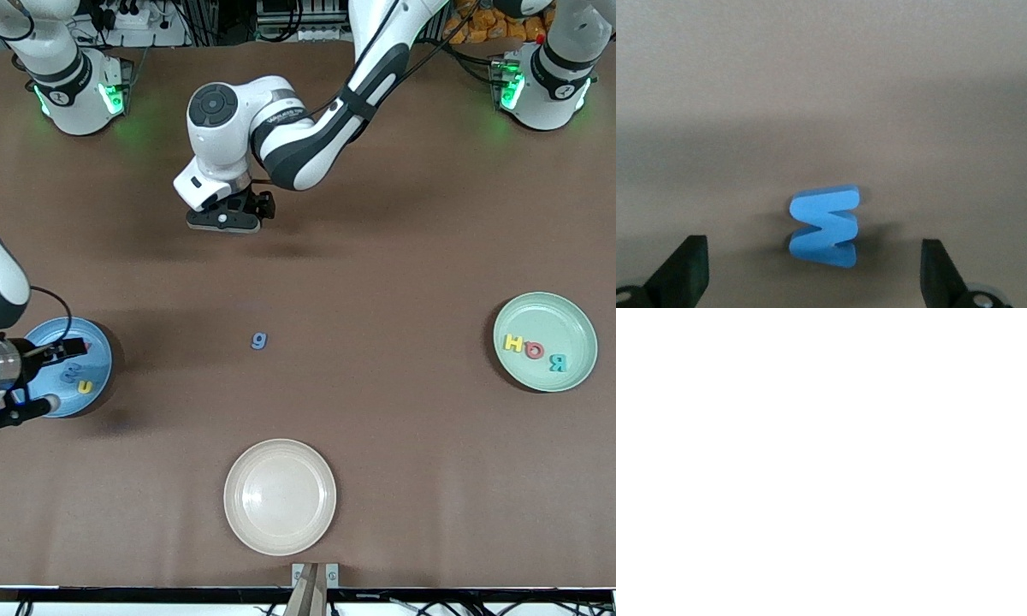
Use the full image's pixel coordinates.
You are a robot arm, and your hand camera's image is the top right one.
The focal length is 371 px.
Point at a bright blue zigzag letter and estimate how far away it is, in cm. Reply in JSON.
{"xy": [825, 227], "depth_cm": 16.9}
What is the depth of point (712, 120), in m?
0.166
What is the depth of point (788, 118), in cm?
16.7
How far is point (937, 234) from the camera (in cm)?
18.0
